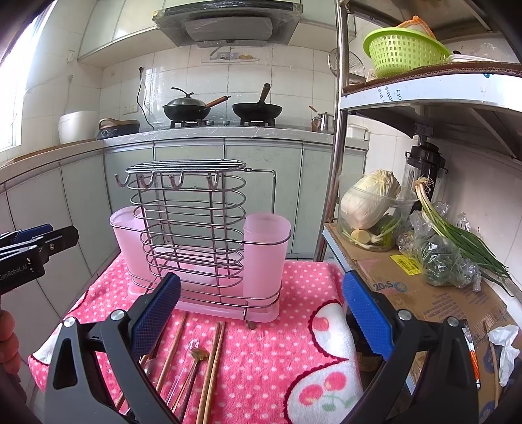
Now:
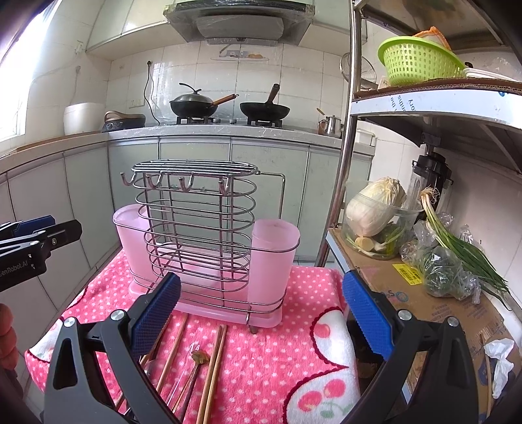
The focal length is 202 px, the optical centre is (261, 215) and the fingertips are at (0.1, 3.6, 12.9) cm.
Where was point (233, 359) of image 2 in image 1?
[231, 355]
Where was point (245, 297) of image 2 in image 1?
[241, 293]
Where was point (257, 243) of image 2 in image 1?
[249, 236]
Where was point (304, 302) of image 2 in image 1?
[302, 296]
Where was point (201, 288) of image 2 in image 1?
[199, 286]
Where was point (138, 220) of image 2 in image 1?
[134, 221]
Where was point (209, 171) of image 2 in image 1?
[199, 168]
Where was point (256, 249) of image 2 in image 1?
[249, 243]
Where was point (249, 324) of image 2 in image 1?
[247, 319]
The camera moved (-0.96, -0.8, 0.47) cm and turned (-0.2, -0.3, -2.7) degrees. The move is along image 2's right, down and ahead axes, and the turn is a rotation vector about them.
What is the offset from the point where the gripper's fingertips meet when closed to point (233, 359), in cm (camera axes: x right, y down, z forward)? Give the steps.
Same point in image 1: (231, 355)
Lens distortion: too large to triangulate
Depth ≈ 22.7 cm
Right of the camera ≈ -4.0 cm
Down from the camera ≈ 20.3 cm
Offset = (right, down, depth) − fingertips = (-4.0, 20.3, 22.7) − (0.1, 3.6, 12.9) = (-4.1, 16.7, 9.8) cm
Between the fingers? no
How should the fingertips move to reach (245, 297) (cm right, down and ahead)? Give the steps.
Same point in image 1: (241, 293)
Lens distortion: small
Without the rotation = (241, 293) rotated by (0.2, 0.3, 2.7) degrees = (238, 291)
Parallax in x = 238 − 245 = -7 px, too small to triangulate
Depth ≈ 29.0 cm
Right of the camera ≈ -2.4 cm
Down from the camera ≈ 12.7 cm
Offset = (right, down, depth) − fingertips = (-2.4, 12.7, 29.0) − (0.1, 3.6, 12.9) = (-2.5, 9.1, 16.1) cm
Between the fingers? no
